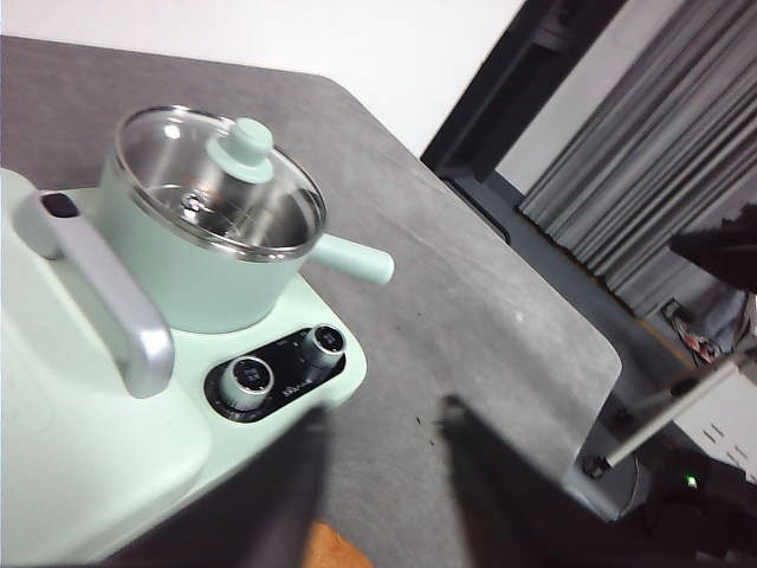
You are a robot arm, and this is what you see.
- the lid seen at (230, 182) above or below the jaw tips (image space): Above.
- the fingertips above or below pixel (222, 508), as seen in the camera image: Above.
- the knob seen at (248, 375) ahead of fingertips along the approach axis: 21.6 cm.
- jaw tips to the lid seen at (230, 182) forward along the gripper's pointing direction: 27.6 cm.
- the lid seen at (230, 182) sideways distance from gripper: Left: 11.2 cm.
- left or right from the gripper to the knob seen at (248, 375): Left.
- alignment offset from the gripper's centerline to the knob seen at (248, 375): Left: 9.5 cm and down: 11.5 cm.
